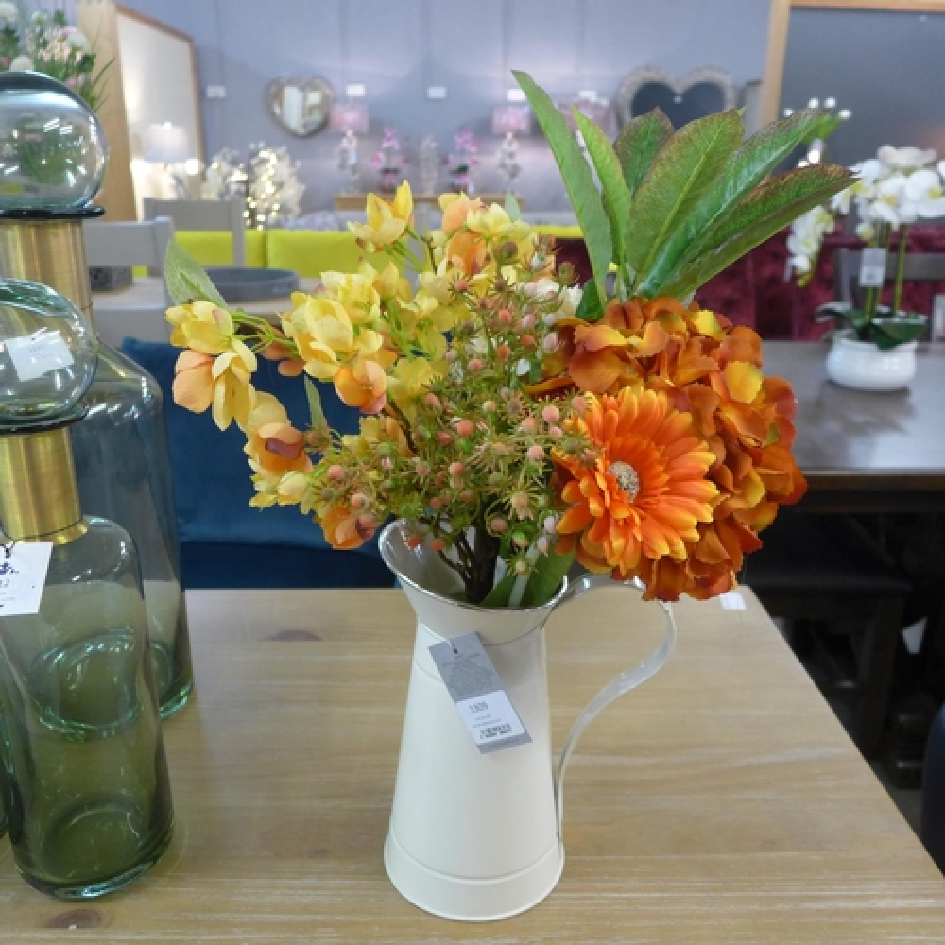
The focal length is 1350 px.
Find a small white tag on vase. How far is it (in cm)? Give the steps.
Location: (479, 694)
Edges: (448, 641), (509, 747)
Apparent size = √((509 - 448)² + (747 - 641)²) = 122 px
Physical size ≈ 8.2 cm
Depth = focal length × physical size / apparent size = 1350 × 8.2 / 122 = 90.7 cm
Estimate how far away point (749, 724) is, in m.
1.181
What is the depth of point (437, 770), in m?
0.941
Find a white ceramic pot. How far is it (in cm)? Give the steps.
Location: (467, 790)
Edges: (452, 571), (475, 919)
Apparent size = √((475 - 452)² + (919 - 571)²) = 349 px
Physical size ≈ 24.5 cm
Depth = focal length × physical size / apparent size = 1350 × 24.5 / 349 = 94.8 cm
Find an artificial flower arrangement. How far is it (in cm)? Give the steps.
Location: (537, 369)
Edges: (180, 403), (849, 182)
Apparent size = √((849 - 180)² + (403 - 182)²) = 705 px
Physical size ≈ 43.1 cm
Depth = focal length × physical size / apparent size = 1350 × 43.1 / 705 = 82.5 cm
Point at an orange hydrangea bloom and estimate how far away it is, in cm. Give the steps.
Location: (715, 409)
Edges: (632, 299), (760, 545)
Apparent size = √((760 - 632)² + (545 - 299)²) = 277 px
Physical size ≈ 16.4 cm
Depth = focal length × physical size / apparent size = 1350 × 16.4 / 277 = 79.9 cm
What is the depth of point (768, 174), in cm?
85.3
